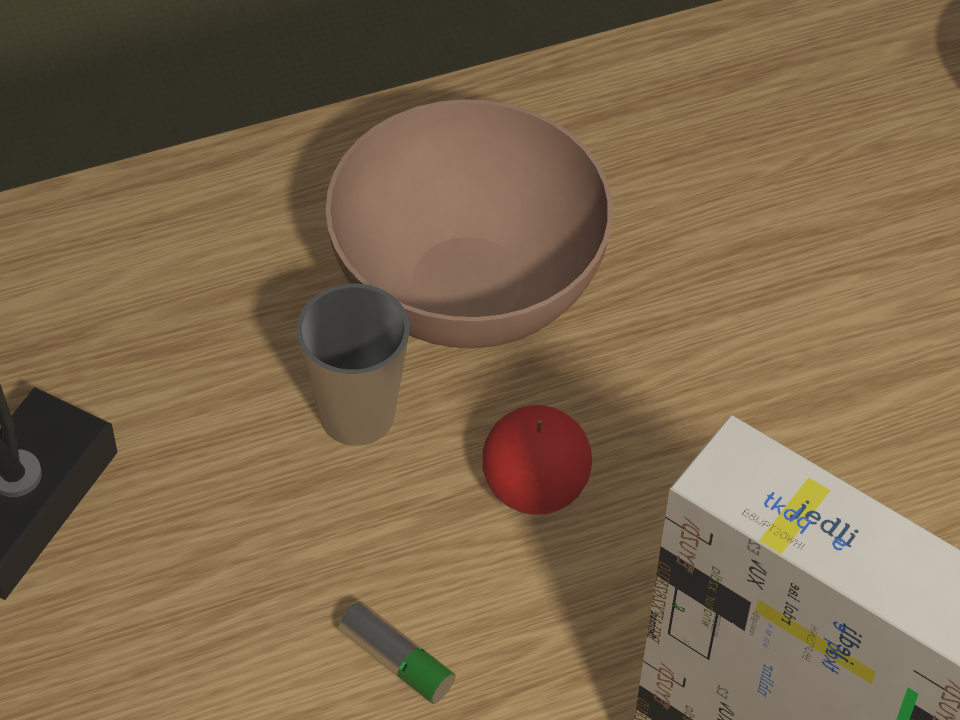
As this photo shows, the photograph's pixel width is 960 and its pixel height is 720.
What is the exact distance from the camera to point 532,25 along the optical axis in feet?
9.203

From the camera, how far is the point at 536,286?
1454 mm

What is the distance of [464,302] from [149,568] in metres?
0.265

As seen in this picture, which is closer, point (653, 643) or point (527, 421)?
point (653, 643)

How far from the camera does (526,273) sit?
1.463 meters

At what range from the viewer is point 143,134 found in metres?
2.692

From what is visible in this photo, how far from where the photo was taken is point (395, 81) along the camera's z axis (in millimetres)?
2748

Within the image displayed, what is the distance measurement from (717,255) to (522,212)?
0.128 metres

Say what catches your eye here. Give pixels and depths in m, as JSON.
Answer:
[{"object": "cup", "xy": [354, 343], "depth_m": 1.384}]

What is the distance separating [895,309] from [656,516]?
22.1 centimetres

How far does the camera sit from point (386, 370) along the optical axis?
1323 millimetres

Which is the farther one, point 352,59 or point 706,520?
point 352,59

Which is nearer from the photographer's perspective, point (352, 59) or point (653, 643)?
point (653, 643)

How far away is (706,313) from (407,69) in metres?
1.364

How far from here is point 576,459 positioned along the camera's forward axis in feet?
4.355

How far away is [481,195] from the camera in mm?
1483

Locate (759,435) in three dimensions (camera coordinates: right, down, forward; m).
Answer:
(0.128, 0.035, 1.060)

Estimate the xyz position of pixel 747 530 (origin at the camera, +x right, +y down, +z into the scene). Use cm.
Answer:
(11.9, 7.6, 103.0)
